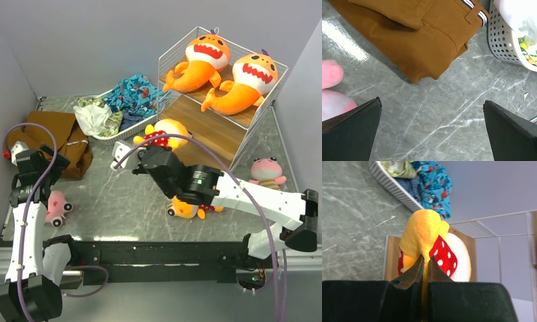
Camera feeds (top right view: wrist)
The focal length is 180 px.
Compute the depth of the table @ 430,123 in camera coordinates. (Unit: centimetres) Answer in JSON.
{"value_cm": 32.7}
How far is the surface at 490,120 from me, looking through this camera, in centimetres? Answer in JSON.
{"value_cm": 12.6}
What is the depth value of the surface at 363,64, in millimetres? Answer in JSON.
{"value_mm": 270}
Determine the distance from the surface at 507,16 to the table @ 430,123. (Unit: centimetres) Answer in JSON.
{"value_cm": 21.9}
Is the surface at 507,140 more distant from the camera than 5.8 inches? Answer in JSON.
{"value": false}
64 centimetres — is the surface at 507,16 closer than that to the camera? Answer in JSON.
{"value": true}
